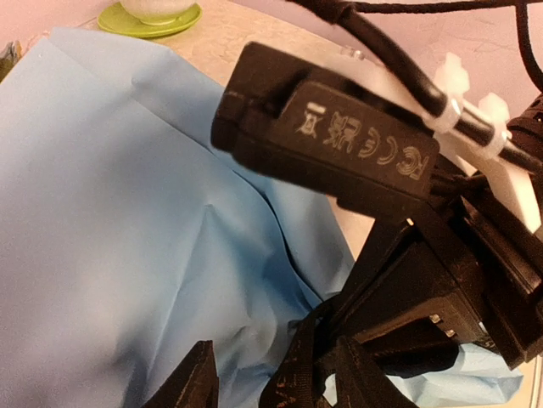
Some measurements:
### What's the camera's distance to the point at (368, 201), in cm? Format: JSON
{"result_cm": 6.0}

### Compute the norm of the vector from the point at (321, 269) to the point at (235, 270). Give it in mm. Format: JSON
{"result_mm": 44}

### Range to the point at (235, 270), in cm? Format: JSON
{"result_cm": 14.7}

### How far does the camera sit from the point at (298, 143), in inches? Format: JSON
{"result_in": 2.1}

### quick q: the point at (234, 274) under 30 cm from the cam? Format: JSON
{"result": true}

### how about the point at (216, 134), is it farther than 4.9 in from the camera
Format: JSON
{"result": false}

